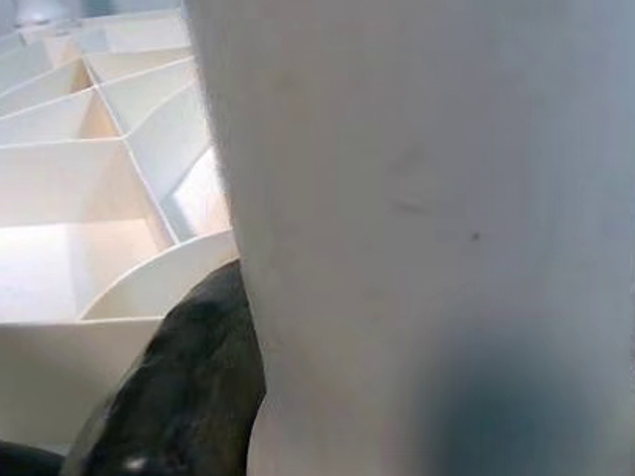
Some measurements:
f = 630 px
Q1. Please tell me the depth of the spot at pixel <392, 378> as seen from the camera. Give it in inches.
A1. 2.2 in from the camera.

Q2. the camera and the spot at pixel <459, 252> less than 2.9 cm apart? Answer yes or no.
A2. No.

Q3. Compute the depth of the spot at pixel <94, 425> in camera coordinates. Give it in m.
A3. 0.065 m from the camera.

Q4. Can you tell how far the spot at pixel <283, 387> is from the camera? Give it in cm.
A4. Around 6.2 cm.

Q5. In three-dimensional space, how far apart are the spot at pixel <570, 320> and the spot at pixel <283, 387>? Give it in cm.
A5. My estimate is 2.7 cm.

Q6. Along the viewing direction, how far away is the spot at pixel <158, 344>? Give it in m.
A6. Estimated at 0.071 m.

